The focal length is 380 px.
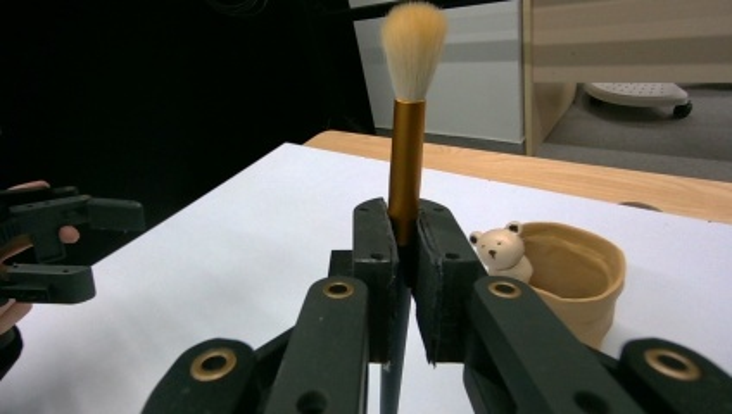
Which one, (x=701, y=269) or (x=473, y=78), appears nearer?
(x=701, y=269)

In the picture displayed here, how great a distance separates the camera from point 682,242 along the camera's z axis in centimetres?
31.0

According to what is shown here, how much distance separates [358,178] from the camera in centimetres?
53.1

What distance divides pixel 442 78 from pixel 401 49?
1618 mm

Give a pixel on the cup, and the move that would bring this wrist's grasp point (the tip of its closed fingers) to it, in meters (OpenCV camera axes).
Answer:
[574, 276], offset (0.137, 0.042, 0.148)

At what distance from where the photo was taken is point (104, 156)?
110.1 centimetres

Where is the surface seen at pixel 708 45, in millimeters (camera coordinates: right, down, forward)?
(966, -454, 1052)

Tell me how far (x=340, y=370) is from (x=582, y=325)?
21.5cm

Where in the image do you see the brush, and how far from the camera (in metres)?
[406, 159], 0.092 metres

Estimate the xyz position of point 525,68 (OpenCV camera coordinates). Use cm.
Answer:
(58.9, -51.0, 137.1)

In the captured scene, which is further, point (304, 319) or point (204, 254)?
point (204, 254)

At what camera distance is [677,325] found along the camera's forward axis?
258mm

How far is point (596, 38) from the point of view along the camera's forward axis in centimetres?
119.2

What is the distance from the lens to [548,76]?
4.426 ft

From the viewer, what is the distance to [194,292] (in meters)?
0.41

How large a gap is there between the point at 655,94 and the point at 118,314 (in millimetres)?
1908

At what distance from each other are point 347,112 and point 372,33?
35.8cm

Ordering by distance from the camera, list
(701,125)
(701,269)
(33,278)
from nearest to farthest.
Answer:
1. (33,278)
2. (701,269)
3. (701,125)

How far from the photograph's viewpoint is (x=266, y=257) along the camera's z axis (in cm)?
43.4
